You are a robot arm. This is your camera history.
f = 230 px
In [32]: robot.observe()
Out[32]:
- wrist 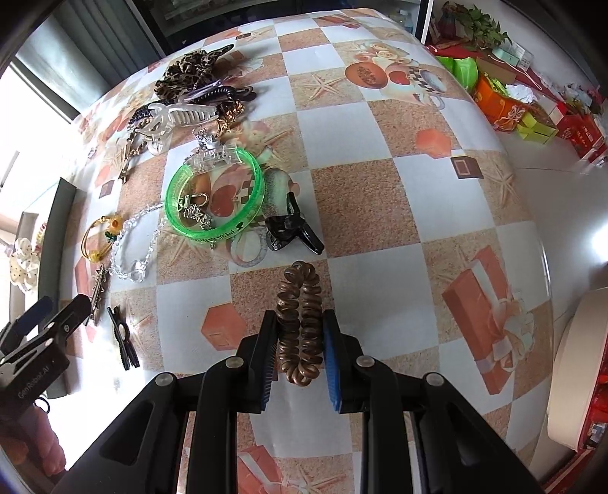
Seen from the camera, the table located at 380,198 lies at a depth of 0.147 m.
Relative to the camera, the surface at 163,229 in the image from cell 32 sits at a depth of 0.166 m.
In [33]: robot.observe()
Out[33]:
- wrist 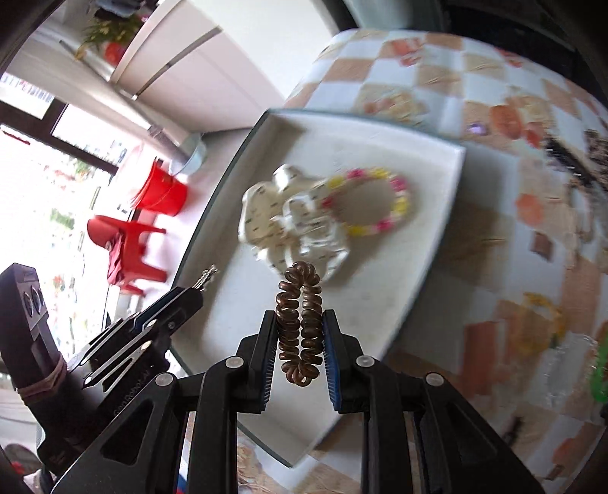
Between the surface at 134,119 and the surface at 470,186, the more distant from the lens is the surface at 134,119.
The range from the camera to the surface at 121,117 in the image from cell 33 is 0.958 m.
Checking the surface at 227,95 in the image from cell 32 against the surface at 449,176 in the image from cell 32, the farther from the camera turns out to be the surface at 227,95 in the image from cell 32.
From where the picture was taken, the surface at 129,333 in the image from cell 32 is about 0.150 m away.
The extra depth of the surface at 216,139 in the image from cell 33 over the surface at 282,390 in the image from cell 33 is 1.172 m.
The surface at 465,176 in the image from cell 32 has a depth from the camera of 0.135 m.
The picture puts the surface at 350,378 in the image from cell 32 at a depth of 0.069 m.
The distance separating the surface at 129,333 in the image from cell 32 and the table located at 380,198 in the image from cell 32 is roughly 0.221 m.
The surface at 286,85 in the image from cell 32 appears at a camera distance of 0.186 m.
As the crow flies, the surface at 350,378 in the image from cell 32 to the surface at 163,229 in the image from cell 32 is 0.171 m.
